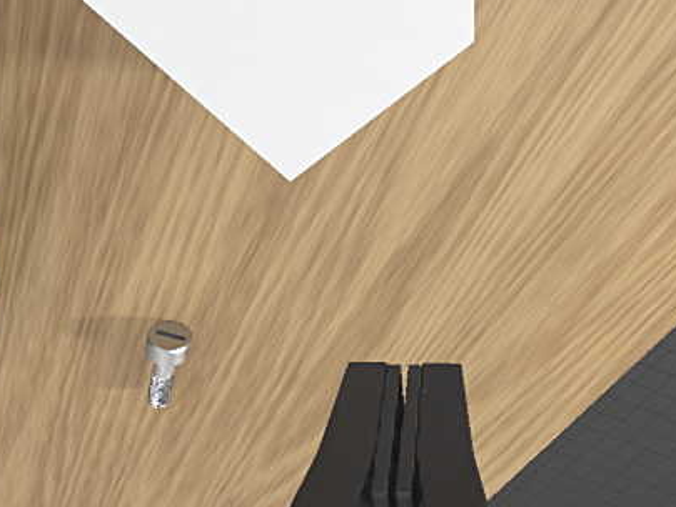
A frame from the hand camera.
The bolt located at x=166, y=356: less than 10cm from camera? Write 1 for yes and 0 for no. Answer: 0
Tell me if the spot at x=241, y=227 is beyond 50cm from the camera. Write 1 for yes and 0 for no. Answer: 0
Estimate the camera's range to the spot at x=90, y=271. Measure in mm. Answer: 257mm.
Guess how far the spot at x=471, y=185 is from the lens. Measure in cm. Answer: 20.9cm.
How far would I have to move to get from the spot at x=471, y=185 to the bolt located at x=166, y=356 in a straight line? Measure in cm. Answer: 12.4cm.
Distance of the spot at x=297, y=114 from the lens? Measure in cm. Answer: 14.5cm.
